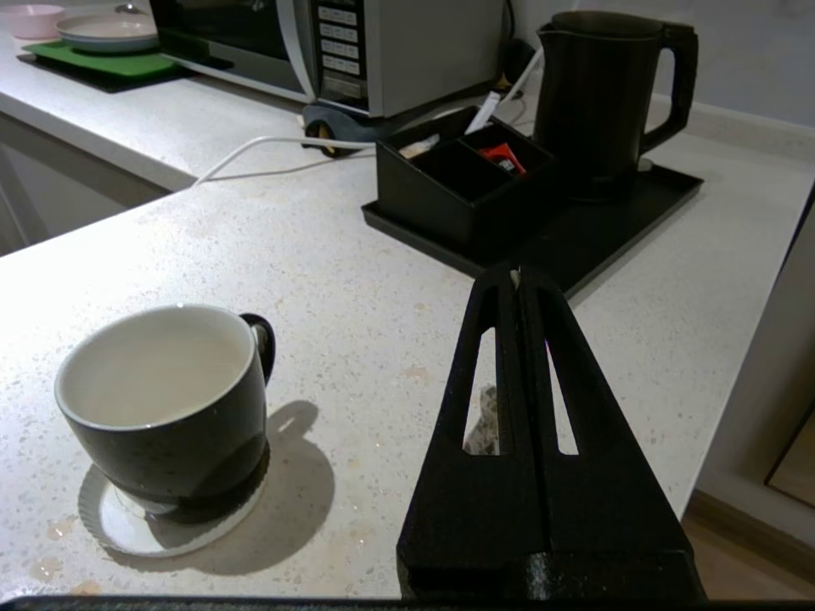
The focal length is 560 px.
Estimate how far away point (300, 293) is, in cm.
48.1
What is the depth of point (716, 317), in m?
0.487
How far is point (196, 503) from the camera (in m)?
0.287
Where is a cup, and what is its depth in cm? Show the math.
Pixel: (165, 400)
Edge pixels: (159, 307), (162, 502)
Apparent span = √((162 - 159)² + (502 - 307)²) = 195 px
Real span ≈ 10.2 cm
Depth = focal length · real span / apparent span = 560 · 10.2 / 195 = 29.3 cm
